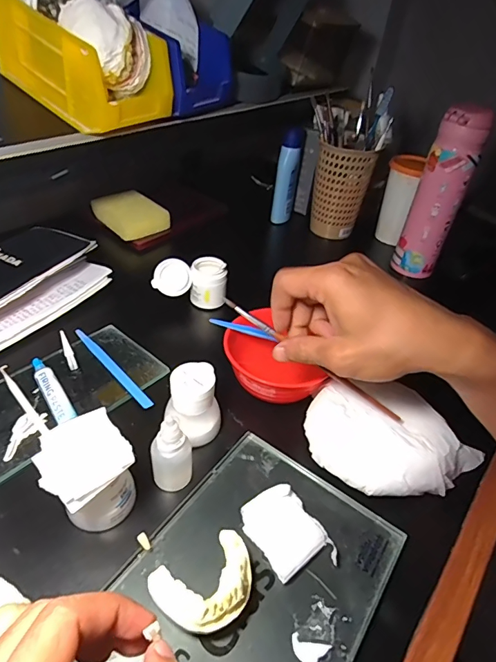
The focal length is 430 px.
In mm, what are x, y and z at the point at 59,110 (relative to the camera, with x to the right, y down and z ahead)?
(-199, -233, 453)

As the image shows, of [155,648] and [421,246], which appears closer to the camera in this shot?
[155,648]

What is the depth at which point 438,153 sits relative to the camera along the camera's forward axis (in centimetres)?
53.1

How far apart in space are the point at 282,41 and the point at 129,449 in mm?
656

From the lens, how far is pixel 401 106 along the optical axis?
1.04 meters

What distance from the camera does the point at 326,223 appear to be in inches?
27.14

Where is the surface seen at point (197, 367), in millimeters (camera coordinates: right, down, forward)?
(-43, 31, 364)

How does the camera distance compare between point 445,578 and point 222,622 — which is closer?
point 222,622

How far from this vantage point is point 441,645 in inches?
10.65

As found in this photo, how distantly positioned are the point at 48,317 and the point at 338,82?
695 millimetres

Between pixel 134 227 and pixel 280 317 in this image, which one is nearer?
pixel 280 317

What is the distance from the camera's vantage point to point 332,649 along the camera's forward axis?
261mm

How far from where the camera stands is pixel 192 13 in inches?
19.92

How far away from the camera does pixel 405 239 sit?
61.4 cm

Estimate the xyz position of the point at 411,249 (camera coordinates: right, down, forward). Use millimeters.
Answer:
(232, -116, 606)

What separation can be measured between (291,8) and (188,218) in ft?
1.12

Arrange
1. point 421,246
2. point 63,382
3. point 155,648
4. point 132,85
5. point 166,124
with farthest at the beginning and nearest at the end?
point 421,246 > point 166,124 > point 132,85 > point 63,382 > point 155,648

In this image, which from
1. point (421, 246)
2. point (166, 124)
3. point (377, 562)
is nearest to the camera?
point (377, 562)

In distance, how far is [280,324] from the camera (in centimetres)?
34.5

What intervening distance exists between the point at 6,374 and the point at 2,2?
36.2 cm

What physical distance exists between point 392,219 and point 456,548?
0.50 meters

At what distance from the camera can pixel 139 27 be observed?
433 millimetres

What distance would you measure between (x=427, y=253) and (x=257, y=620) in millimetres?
504
